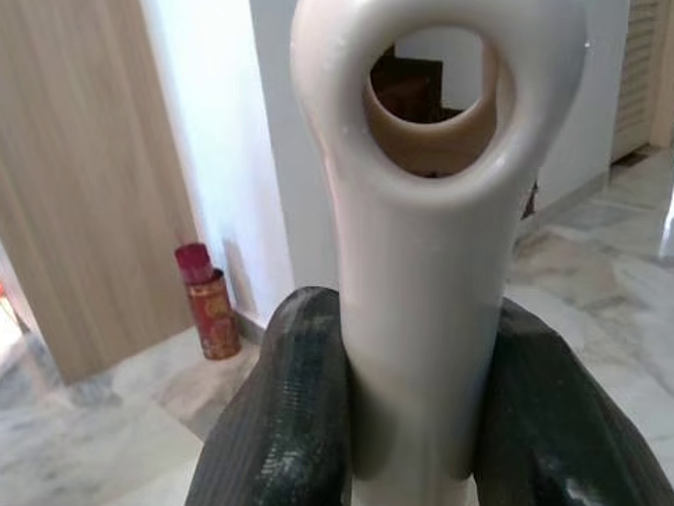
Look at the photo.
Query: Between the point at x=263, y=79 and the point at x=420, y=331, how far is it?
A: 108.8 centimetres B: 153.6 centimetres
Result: A
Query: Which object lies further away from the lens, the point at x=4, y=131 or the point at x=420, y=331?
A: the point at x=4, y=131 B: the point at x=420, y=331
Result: A
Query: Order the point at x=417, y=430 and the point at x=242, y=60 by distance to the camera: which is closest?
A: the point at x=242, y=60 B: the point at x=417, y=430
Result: B
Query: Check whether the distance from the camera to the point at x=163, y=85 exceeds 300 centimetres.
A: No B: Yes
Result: A
